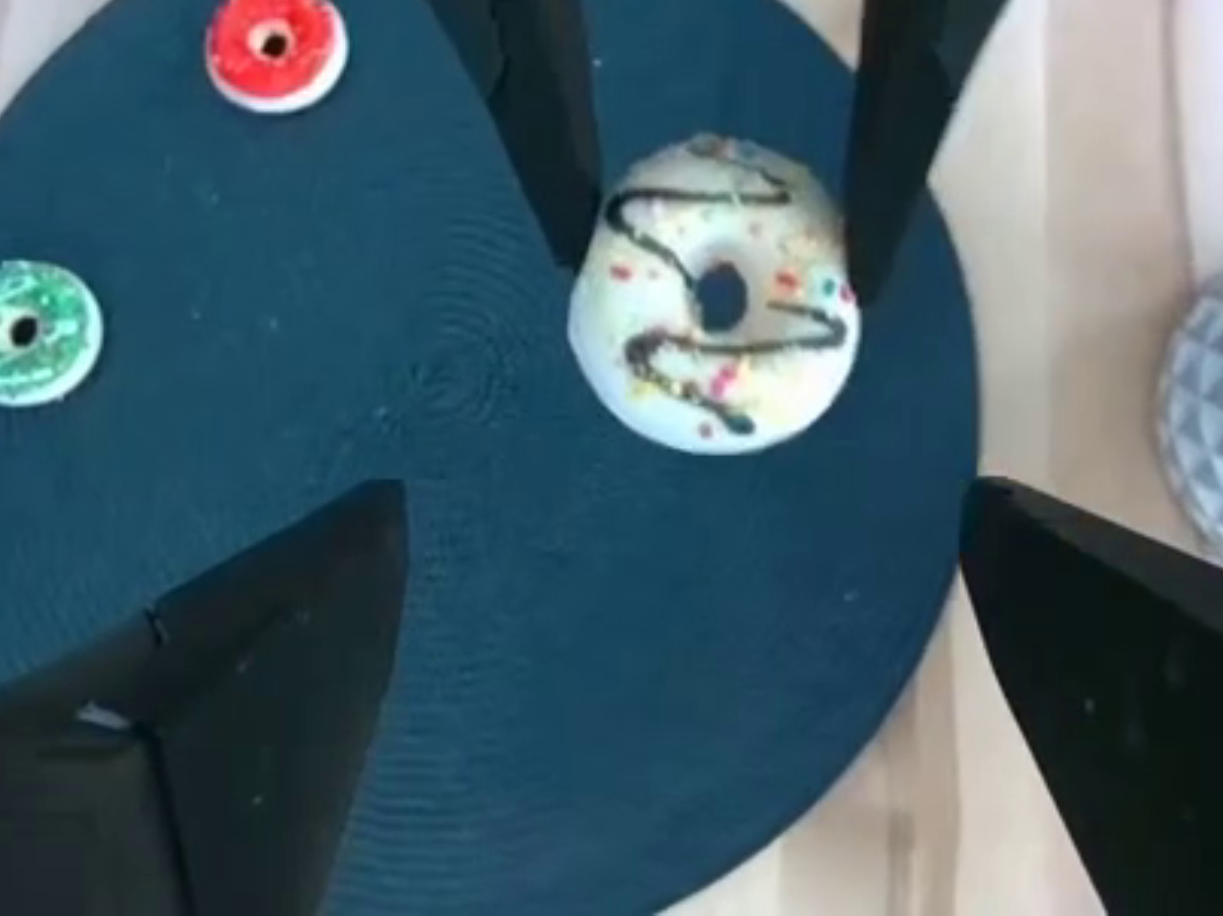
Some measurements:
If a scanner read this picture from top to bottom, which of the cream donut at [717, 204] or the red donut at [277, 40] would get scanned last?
the cream donut
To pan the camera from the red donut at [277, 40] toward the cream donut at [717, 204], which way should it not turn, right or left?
left
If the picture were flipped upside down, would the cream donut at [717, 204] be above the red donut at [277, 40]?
yes
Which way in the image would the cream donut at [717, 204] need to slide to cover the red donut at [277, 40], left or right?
left
